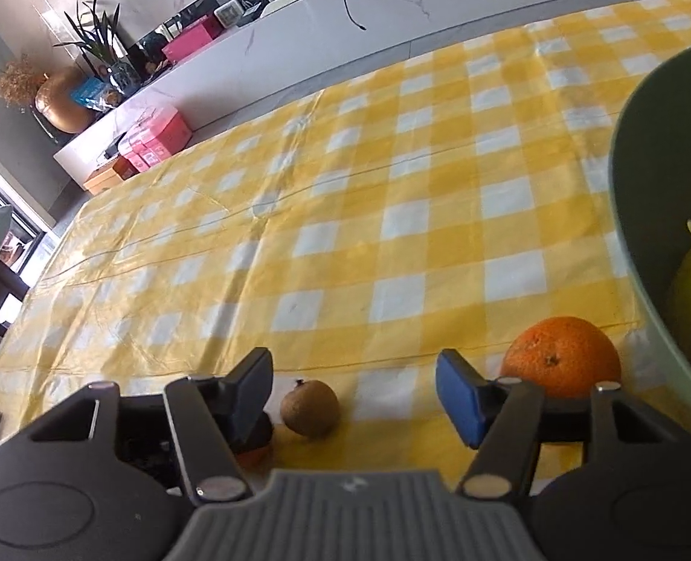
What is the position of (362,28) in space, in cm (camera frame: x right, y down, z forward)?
(5.6, -87.6, 140.2)

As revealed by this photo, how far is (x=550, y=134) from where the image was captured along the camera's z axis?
0.815 feet

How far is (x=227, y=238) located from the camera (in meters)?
0.350

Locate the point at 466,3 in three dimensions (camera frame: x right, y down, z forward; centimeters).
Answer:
(40.1, -91.9, 126.6)

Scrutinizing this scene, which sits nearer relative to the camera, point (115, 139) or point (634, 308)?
point (634, 308)

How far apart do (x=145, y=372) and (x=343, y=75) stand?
140.7 cm

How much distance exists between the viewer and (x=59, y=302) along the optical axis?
45.4cm

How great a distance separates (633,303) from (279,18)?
160.8cm

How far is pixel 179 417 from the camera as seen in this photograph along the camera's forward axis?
0.079 meters

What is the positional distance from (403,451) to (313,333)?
88 mm

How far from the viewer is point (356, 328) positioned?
23.2 cm

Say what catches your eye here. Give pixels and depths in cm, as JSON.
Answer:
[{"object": "green bowl", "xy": [665, 182], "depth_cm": 13.4}, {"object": "desk", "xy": [363, 182], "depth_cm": 30.7}]

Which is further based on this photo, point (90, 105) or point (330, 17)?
point (90, 105)

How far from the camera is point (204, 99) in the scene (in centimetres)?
173.7

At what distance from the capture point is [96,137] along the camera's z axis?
1.969 metres

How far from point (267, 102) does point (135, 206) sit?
1292 mm

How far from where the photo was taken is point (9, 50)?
184.9 centimetres

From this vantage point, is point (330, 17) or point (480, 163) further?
point (330, 17)
